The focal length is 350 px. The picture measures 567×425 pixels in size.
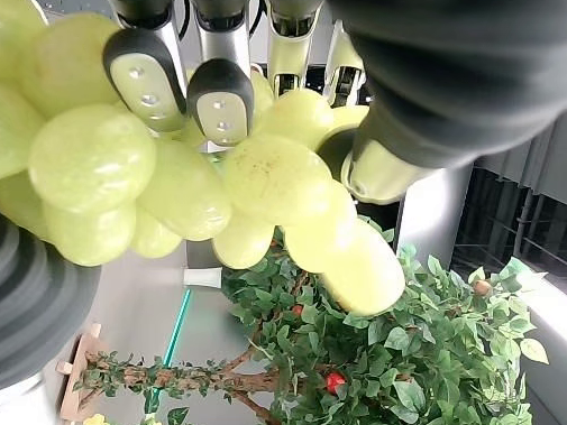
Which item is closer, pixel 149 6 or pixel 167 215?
pixel 149 6

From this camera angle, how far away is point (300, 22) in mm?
119

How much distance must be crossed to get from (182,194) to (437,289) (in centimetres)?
81.2

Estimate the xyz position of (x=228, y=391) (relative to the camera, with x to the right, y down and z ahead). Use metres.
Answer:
(-0.129, 0.421, 0.814)

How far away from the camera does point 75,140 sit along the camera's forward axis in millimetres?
86

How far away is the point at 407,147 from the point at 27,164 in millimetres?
102

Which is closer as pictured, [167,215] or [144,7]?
[144,7]

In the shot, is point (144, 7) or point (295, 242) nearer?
point (144, 7)

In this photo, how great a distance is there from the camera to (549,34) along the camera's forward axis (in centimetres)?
4.7

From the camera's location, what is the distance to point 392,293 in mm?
127

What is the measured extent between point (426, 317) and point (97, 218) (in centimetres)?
66.5

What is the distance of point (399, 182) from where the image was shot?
100 mm

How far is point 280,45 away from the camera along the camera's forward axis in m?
0.13

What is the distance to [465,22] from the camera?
4.9 centimetres

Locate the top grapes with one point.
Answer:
(94, 154)

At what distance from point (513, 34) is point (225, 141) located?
0.08 metres

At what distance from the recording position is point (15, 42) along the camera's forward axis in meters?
0.10

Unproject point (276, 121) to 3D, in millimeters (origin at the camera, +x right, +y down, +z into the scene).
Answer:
(-2, -31, 118)
